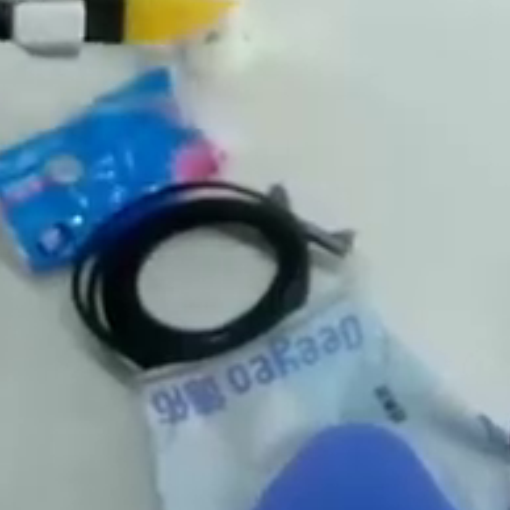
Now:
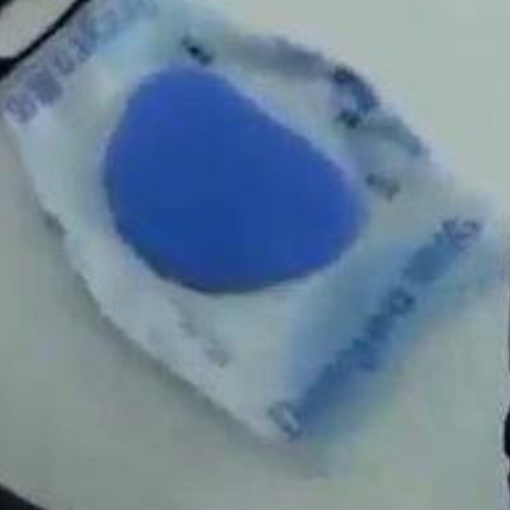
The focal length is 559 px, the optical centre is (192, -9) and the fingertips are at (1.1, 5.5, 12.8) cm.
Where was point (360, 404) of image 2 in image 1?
out of view
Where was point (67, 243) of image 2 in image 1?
out of view
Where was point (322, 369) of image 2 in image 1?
out of view
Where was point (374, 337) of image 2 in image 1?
out of view
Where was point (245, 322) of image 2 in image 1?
out of view
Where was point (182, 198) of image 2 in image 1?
out of view
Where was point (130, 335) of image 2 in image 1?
out of view
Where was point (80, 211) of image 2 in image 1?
out of view
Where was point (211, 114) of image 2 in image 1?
[388, 485]
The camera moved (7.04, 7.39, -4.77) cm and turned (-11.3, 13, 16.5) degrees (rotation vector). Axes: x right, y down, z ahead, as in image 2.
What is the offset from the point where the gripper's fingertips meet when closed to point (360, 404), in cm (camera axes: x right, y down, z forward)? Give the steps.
Match in image 1: out of view, so can't triangulate
Depth ≈ 12.1 cm
Right of the camera ≈ 4.8 cm
Down from the camera ≈ 11.7 cm
Offset = (right, down, depth) − fingertips = (4.8, 11.7, 12.1) − (1.1, 5.5, 12.8) = (3.7, 6.2, -0.7) cm
Would the fingertips close on that exact spot? no
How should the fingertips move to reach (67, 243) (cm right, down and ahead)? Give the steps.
Match in image 1: out of view, so can't triangulate
Depth ≈ 19.4 cm
Right of the camera ≈ -4.8 cm
Down from the camera ≈ 9.6 cm
Offset = (right, down, depth) − fingertips = (-4.8, 9.6, 19.4) − (1.1, 5.5, 12.8) = (-5.9, 4.1, 6.6) cm
Would the fingertips close on that exact spot? no
